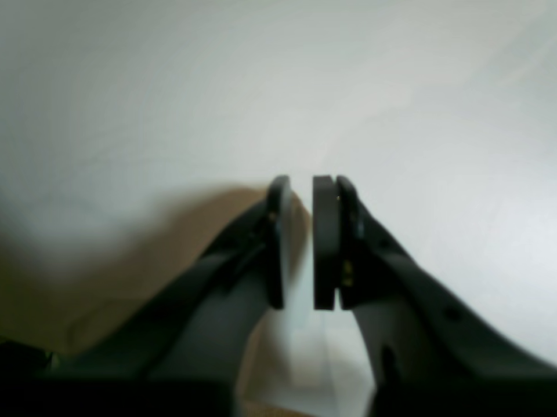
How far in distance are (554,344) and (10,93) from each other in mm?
269

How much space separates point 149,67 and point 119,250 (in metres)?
0.087

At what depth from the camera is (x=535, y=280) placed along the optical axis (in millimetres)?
117

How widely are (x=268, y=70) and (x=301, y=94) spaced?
1.9cm

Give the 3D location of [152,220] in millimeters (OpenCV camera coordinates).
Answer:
(-56, 5, 149)

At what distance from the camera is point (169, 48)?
156 mm

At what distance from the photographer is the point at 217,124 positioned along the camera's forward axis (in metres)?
0.148

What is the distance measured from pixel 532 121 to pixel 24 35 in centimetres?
24.2

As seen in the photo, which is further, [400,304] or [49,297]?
[49,297]

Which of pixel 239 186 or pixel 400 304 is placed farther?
pixel 239 186

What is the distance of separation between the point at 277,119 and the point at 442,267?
0.096 m

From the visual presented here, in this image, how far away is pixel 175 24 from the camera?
0.156m

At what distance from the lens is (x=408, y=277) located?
69 millimetres

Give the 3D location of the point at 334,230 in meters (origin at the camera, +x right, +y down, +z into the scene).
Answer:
(0.017, 0.007, 0.096)

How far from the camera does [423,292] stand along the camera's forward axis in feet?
0.210

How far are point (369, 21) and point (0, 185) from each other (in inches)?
7.45

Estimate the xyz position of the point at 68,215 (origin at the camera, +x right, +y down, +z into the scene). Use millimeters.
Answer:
(-97, 3, 155)

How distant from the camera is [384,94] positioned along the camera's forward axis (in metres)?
0.135

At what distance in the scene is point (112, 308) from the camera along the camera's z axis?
14.8cm

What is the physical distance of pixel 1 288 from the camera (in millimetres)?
157
